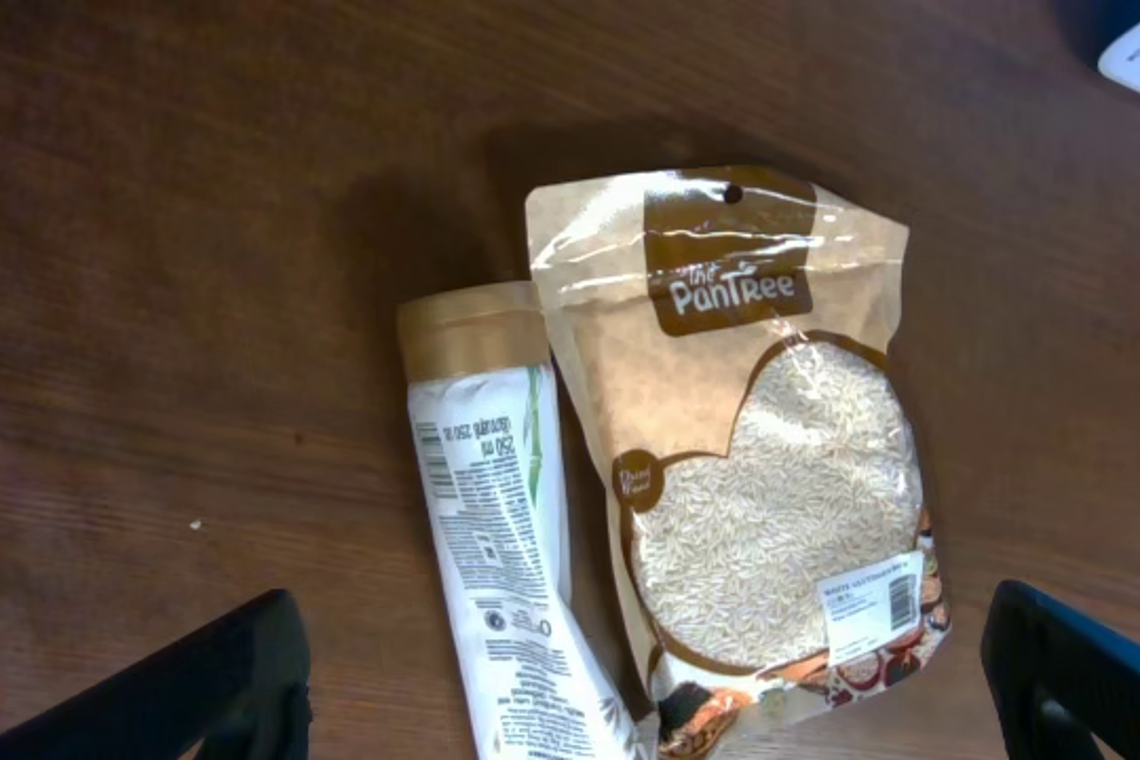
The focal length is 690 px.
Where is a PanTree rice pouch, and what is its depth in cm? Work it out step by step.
Position in the image: (716, 273)
Opposite edges: (697, 169), (839, 703)
Size in pixels = √((839 − 697)² + (703 − 169)²) = 553 px
Actual size ≈ 22.3 cm
Distance = focal length × actual size ÷ size in pixels = 690 × 22.3 ÷ 553 = 27.8 cm
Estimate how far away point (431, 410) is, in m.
0.213
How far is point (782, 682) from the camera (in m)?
0.271
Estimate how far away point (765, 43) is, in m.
0.296
